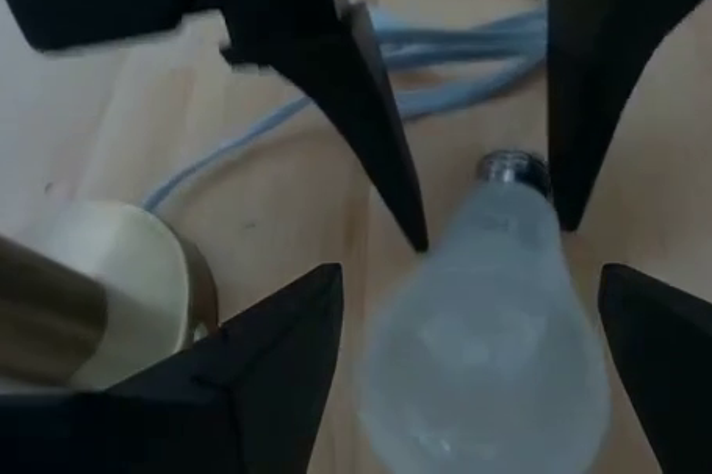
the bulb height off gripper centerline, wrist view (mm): down: 25
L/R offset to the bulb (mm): right: 4
